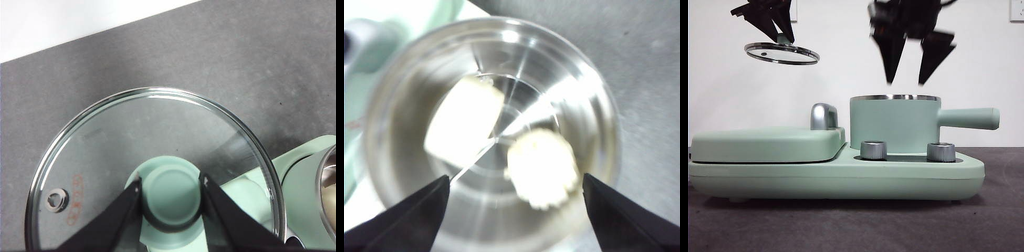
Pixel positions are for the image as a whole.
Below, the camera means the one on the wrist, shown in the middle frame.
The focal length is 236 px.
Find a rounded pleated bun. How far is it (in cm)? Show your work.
Position in the image: (543, 168)
Edges: (522, 135), (563, 202)
Apparent span = sqrt((563 - 522)^2 + (202 - 135)^2) = 79 px
Physical span: about 5.5 cm
Distance = focal length * physical span / apparent span = 236 * 5.5 / 79 = 16.4 cm
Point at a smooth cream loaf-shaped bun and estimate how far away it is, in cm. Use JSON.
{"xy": [463, 122], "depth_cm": 15.3}
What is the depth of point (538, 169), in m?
0.17
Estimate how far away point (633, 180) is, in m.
0.29
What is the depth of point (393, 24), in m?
0.18
